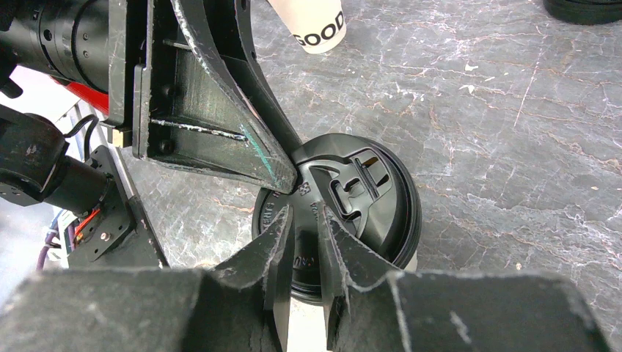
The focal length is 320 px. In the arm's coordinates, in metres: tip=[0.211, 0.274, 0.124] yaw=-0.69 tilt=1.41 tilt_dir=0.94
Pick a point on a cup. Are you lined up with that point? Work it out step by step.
Cup: at (312, 17)
Where the gripper would land if it went straight down: (314, 220)
Offset right in the image ≈ -0.025 m
Offset up in the image ≈ 0.263 m
Image right, in the arm's axes = (cos(yaw), sin(yaw)) = (cos(-0.69), sin(-0.69)) = (0.771, -0.637)
Image up, in the arm's axes = (-sin(yaw), cos(yaw)) = (0.637, 0.771)
Move = offset right × image right + offset up × image up = -0.025 × (0.771, -0.637) + 0.263 × (0.637, 0.771) = (0.148, 0.219) m
Target = tip + move = (0.211, 0.274) + (0.148, 0.219) = (0.359, 0.493) m
Length of the move = √(0.148² + 0.219²) = 0.264 m
Lined up (within 0.02 m)? 0.264 ≥ 0.02, so no
